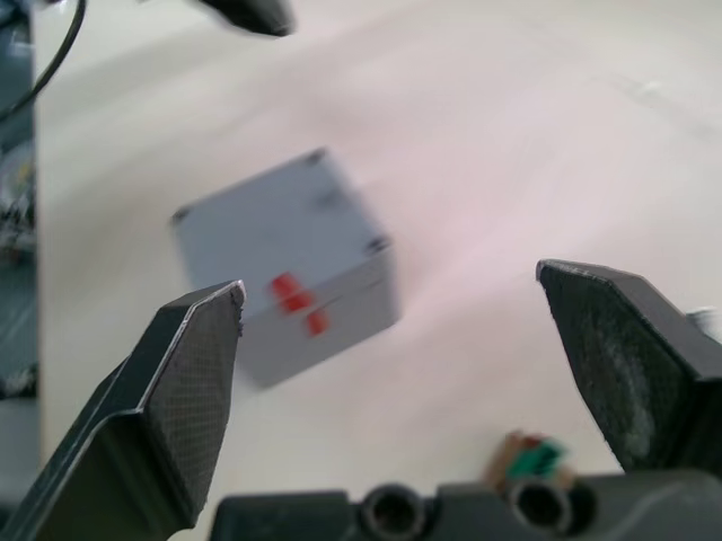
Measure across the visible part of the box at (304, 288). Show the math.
True size ≈ 8.7 cm
Endpoints: (248, 179), (337, 353)
Size in pixels = √((337 − 248)² + (353 − 179)²) = 195 px
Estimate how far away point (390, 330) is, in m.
0.21
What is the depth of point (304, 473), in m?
0.18
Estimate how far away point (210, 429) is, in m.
0.08
